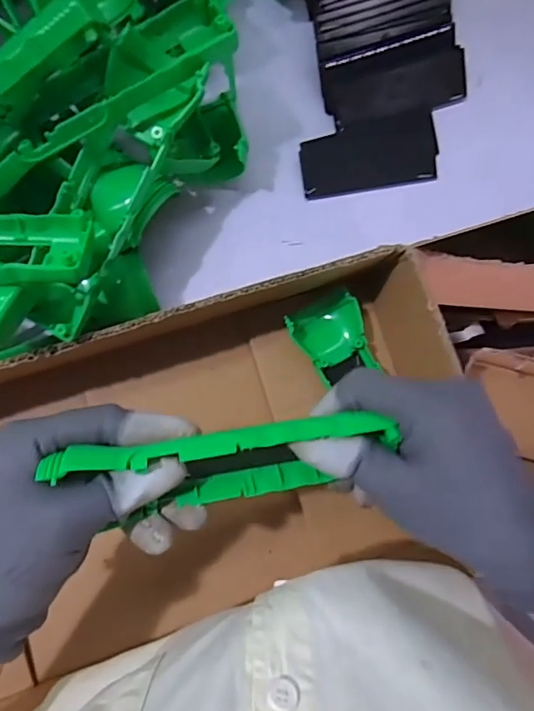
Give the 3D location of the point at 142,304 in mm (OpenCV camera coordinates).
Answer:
(-76, -31, 309)

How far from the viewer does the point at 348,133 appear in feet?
1.098

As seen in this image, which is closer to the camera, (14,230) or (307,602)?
(307,602)

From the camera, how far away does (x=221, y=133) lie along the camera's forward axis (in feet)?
1.032

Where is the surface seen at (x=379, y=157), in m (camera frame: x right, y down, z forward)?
(0.076, -0.133, 0.339)

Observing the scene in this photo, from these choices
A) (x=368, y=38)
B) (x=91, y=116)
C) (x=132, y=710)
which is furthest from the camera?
(x=368, y=38)

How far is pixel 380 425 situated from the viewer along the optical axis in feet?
0.773

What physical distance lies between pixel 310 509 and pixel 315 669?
163mm

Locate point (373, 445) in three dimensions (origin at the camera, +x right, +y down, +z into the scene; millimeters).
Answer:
(51, 43, 240)

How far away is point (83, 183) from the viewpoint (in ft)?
0.920

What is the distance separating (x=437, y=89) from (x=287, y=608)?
32.5cm

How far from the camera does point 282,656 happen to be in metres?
0.205

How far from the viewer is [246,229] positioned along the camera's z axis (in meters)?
0.336

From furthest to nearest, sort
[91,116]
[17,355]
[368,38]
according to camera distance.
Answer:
[368,38], [17,355], [91,116]

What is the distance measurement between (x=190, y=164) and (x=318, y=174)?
0.289 feet

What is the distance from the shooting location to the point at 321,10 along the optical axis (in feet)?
1.028

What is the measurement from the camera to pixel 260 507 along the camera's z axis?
14.33 inches

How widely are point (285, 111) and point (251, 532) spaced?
0.954ft

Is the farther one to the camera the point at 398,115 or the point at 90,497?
the point at 398,115

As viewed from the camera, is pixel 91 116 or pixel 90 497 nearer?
pixel 90 497

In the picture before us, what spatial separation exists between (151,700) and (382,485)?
0.434 ft

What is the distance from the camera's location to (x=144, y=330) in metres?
0.354

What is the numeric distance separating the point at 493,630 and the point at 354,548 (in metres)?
0.107
